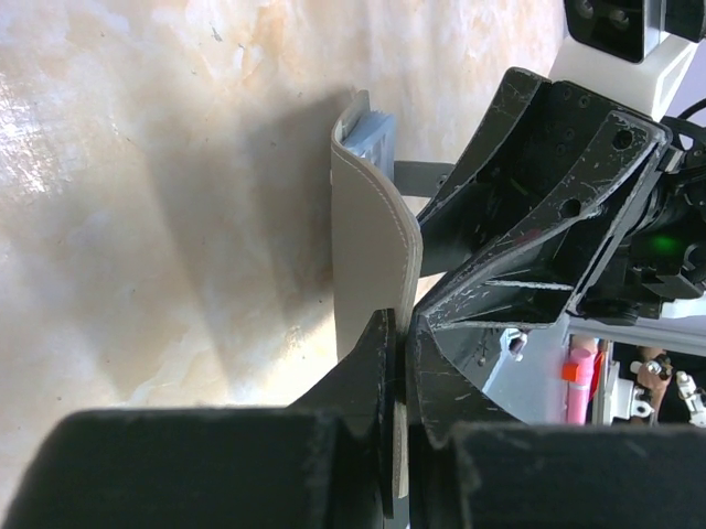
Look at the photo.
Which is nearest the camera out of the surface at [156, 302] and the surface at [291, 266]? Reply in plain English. It's the surface at [156, 302].
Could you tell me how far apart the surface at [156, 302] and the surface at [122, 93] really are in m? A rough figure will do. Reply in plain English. 0.07m or so.
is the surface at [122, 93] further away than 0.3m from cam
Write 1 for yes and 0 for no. 0
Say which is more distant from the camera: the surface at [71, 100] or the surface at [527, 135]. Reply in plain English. The surface at [527, 135].
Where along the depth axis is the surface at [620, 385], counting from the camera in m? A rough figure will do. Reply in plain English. The depth is 1.34m.
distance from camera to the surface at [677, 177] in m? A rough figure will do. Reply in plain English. Its depth is about 0.24m.
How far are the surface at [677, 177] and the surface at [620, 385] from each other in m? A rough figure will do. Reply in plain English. ~1.33m
